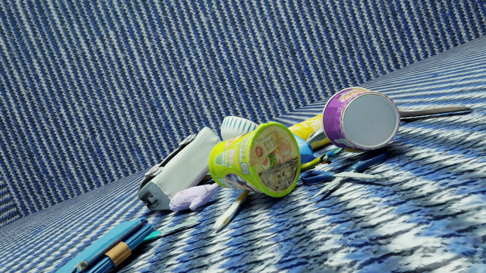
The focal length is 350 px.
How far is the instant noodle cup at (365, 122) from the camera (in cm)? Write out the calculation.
Edge pixels: (322, 118), (400, 118)
True size ≈ 12.0 cm
Size in the image = 400 − 322 = 78 px
Depth = focal length × true size / size in the image = 350 × 12.0 / 78 = 53.8 cm
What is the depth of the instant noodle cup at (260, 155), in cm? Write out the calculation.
Edge pixels: (208, 159), (300, 159)
True size ≈ 14.7 cm
Size in the image = 300 − 208 = 92 px
Depth = focal length × true size / size in the image = 350 × 14.7 / 92 = 55.9 cm
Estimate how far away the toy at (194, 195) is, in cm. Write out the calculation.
Edge pixels: (169, 205), (219, 186)
True size ≈ 10.3 cm
Size in the image = √((219 − 169)² + (205 − 186)²) = 53 px
Depth = focal length × true size / size in the image = 350 × 10.3 / 53 = 68.0 cm
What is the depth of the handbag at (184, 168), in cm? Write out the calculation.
Edge pixels: (143, 202), (218, 137)
True size ≈ 23.4 cm
Size in the image = √((218 − 143)² + (202 − 137)²) = 99 px
Depth = focal length × true size / size in the image = 350 × 23.4 / 99 = 82.7 cm
